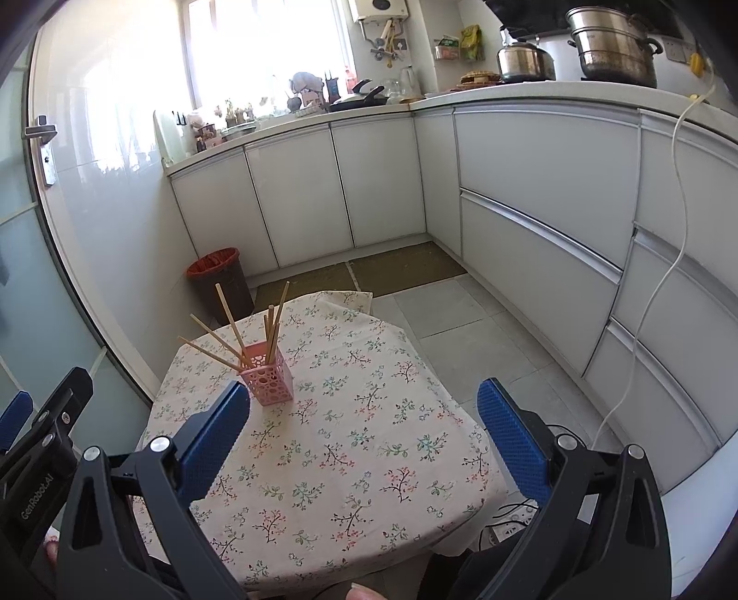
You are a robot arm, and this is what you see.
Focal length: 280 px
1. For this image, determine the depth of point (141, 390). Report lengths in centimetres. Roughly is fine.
51cm
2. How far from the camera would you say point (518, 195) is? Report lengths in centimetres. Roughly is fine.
67cm
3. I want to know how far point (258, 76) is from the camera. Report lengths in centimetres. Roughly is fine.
132cm
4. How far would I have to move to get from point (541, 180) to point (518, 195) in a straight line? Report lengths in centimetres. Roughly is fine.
11cm
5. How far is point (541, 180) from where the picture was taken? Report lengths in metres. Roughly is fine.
0.56m
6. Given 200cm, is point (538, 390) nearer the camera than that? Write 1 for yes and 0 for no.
1
